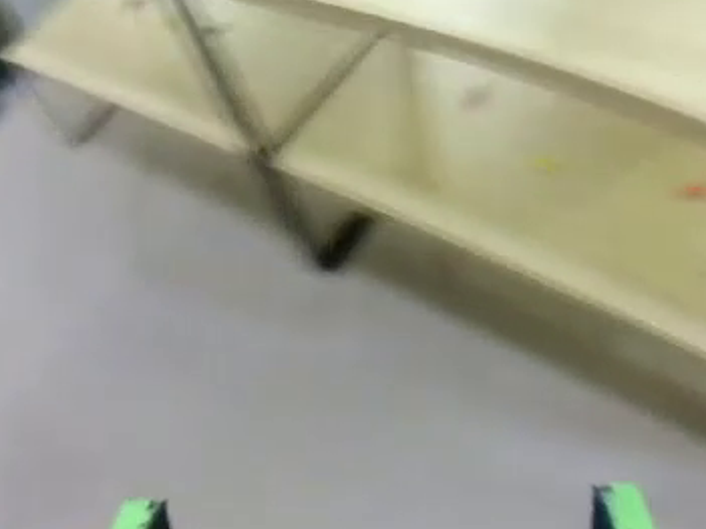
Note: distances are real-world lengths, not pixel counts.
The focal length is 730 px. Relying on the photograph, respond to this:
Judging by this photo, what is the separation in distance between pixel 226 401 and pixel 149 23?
0.390 meters

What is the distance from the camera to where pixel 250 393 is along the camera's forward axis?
0.637 metres

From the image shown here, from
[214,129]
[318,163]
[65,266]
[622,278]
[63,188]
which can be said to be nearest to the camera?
[622,278]

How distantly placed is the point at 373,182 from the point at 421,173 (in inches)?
1.39

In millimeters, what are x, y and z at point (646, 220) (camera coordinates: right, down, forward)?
(191, -30, 450)

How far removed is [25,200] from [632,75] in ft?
2.544

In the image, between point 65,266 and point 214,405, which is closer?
point 214,405

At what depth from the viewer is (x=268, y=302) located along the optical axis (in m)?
0.682

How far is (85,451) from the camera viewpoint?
645mm

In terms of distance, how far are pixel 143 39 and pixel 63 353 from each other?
1.085ft

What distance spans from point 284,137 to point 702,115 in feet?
1.179

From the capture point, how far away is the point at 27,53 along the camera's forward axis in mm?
743

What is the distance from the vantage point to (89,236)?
0.790 m

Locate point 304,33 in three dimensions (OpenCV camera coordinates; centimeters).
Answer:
(-4.4, -21.0, 63.8)

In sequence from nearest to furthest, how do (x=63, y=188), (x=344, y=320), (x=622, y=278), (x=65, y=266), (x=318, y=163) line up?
(x=622, y=278), (x=318, y=163), (x=344, y=320), (x=65, y=266), (x=63, y=188)

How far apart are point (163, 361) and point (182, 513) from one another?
0.153 metres

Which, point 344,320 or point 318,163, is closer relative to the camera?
point 318,163

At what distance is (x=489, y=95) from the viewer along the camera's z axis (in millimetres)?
540

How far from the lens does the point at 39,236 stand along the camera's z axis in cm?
81.2

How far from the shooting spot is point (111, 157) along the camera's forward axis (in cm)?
85.0

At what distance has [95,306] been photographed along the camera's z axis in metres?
0.733

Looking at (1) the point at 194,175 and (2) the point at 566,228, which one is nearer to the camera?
(2) the point at 566,228

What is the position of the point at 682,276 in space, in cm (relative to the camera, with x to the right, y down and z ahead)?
(20.5, 0.6, 42.3)
